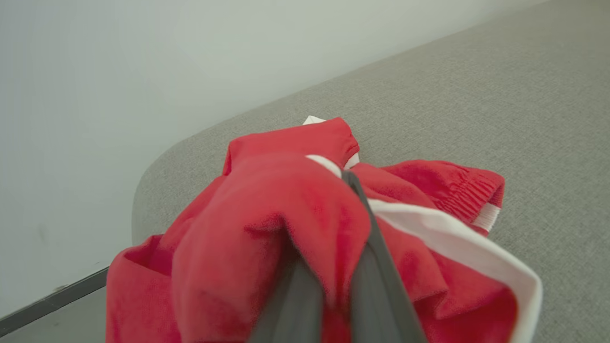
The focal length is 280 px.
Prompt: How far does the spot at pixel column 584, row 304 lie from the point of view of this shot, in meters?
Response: The spot at pixel column 584, row 304 sits about 0.148 metres away.

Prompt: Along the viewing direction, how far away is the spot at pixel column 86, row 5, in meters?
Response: About 0.325 metres.

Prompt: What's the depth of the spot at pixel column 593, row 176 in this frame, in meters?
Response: Maybe 0.203 metres.

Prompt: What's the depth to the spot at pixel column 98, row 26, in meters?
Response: Roughly 0.343 metres from the viewpoint.

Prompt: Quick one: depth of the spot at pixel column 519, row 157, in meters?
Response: Close to 0.226 metres.

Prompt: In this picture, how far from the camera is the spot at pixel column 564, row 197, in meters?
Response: Roughly 0.196 metres from the viewpoint.

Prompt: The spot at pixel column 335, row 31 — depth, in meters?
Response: 0.459 metres or so.

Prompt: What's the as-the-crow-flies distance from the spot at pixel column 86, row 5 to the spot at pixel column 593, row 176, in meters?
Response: Roughly 0.532 metres.

